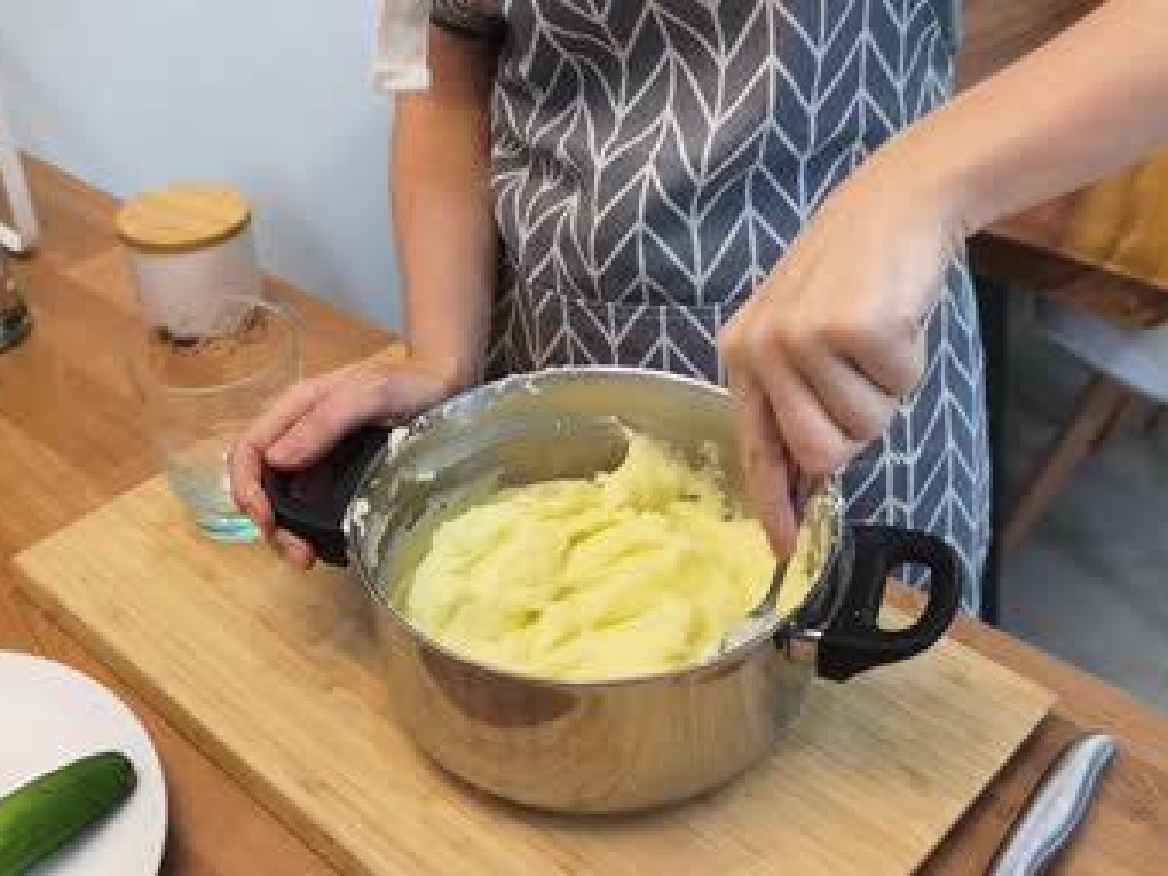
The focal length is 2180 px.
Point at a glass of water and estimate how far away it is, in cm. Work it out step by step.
Position in the image: (214, 400)
Edges: (187, 510), (238, 300)
Size in the image = √((238 − 187)² + (510 − 300)²) = 216 px
True size ≈ 11.7 cm
Distance = focal length × true size / size in the image = 2180 × 11.7 / 216 = 118.1 cm
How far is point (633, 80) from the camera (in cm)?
108.3
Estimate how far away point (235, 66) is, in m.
1.687
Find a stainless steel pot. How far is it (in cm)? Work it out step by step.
Position in the image: (602, 712)
Edges: (266, 486), (918, 650)
Size in the image = √((918 − 266)² + (650 − 486)²) = 672 px
True size ≈ 28.7 cm
Distance = focal length × true size / size in the image = 2180 × 28.7 / 672 = 93.1 cm
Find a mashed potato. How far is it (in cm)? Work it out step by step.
Position in the image: (596, 571)
Edges: (396, 599), (802, 571)
Size in the image = √((802 − 396)² + (599 − 571)²) = 407 px
True size ≈ 18.7 cm
Distance = focal length × true size / size in the image = 2180 × 18.7 / 407 = 100.2 cm
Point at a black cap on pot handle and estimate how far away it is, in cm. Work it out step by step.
Position in the image: (867, 599)
Edges: (826, 678), (936, 537)
Size in the image = √((936 − 826)² + (678 − 537)²) = 179 px
True size ≈ 7.5 cm
Distance = focal length × true size / size in the image = 2180 × 7.5 / 179 = 91.3 cm
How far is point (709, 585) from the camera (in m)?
0.996
